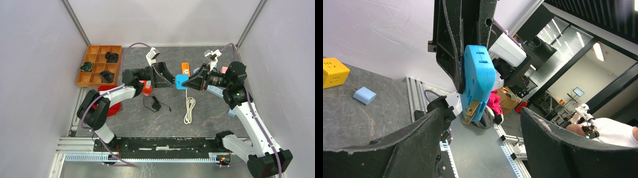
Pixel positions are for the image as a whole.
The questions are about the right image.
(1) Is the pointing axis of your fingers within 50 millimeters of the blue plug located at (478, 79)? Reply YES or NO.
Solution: YES.
